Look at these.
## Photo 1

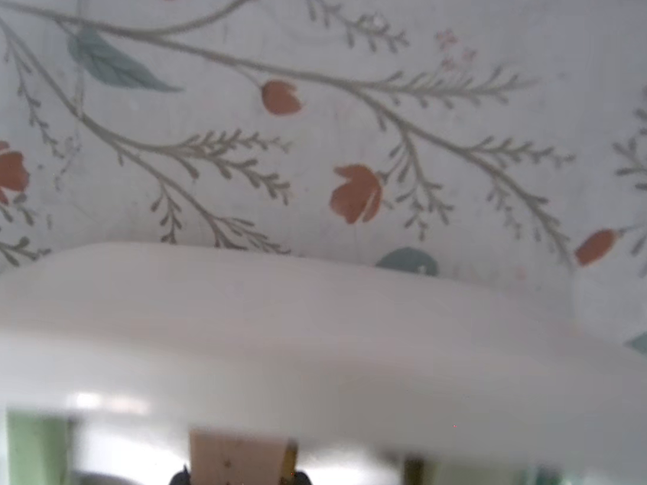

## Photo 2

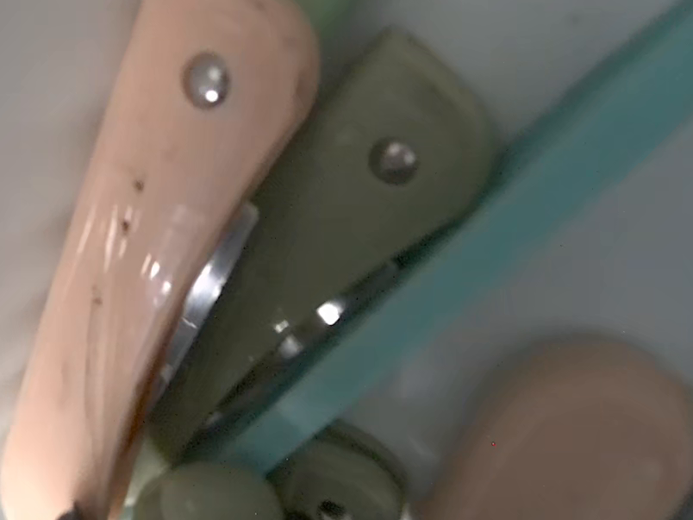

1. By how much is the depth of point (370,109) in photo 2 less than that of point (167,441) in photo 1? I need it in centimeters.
2.1 cm
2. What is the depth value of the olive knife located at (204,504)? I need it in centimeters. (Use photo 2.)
about 8.4 cm
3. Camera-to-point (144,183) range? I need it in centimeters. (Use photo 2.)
about 6.8 cm
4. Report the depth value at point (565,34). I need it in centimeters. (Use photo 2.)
about 7.4 cm
